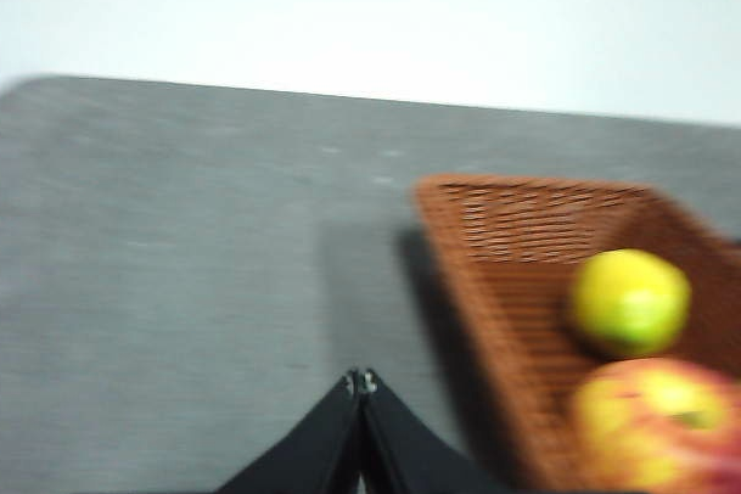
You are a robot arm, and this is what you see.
Where does the brown wicker basket at (510, 237) sit, left or right, with respect to the gripper?

right

Along the approach direction, how far is the brown wicker basket at (510, 237) past the fingertips (meters)? No need to be exact.

about 0.27 meters

Give the lateral move that would center the gripper on the lemon at (628, 293). Measure in meters. No need to be exact.

right by 0.14 meters

